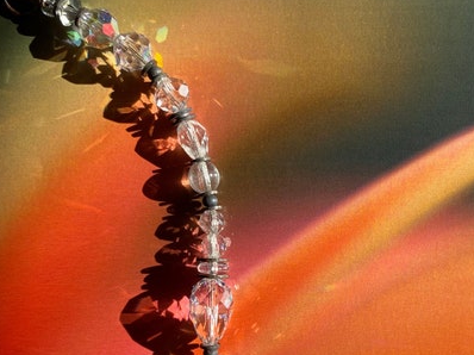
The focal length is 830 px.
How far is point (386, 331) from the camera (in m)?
0.186
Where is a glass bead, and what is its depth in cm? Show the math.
Pixel: (210, 309)
Opposite edges: (209, 344), (212, 278)
Size in the image = sqrt((212 - 209)^2 + (344 - 278)^2) = 66 px
True size: about 1.4 cm
Depth = focal length * true size / size in the image = 830 * 1.4 / 66 = 17.6 cm
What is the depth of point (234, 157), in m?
0.187
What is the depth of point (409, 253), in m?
0.187
